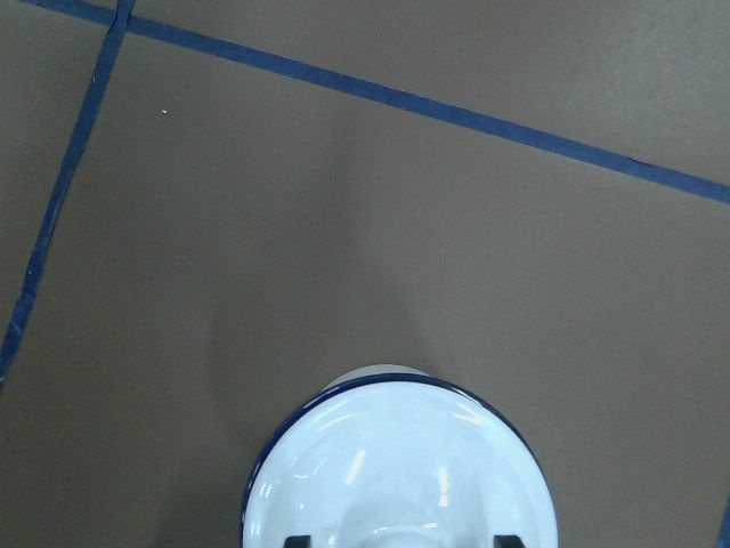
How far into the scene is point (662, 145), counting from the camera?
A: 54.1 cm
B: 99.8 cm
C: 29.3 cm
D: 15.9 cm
C: 29.3 cm
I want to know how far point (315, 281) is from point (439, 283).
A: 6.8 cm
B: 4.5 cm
A: 6.8 cm
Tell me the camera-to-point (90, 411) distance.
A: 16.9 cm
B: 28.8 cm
B: 28.8 cm
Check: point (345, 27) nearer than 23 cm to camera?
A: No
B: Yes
A: No
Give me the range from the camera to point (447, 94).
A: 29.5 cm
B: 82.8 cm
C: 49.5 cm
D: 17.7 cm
A: 29.5 cm
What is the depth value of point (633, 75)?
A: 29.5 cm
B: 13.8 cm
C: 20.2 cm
A: 29.5 cm
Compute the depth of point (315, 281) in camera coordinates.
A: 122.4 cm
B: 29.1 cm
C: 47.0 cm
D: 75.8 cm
B: 29.1 cm
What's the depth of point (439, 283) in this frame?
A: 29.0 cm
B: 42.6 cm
A: 29.0 cm
